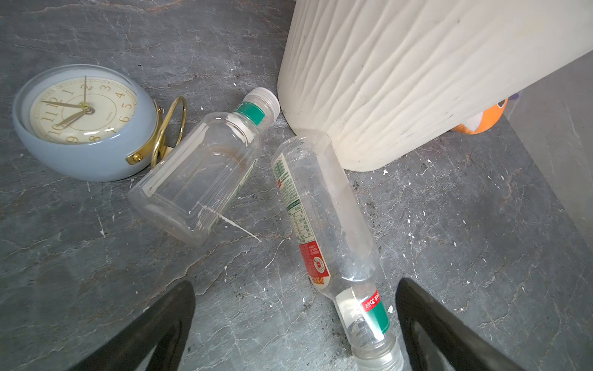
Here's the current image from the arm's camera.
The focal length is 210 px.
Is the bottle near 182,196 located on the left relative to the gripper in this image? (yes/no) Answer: yes
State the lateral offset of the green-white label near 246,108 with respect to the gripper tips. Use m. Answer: left by 0.048 m
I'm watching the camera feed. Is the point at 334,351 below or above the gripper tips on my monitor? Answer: below
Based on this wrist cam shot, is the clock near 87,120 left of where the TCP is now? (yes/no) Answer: yes
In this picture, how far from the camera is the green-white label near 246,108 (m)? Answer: 0.209 m
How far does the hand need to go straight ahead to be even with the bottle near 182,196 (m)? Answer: 0.068 m
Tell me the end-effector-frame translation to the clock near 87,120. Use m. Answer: left by 0.158 m, up by 0.052 m and forward by 0.100 m
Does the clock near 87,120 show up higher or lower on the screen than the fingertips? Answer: higher
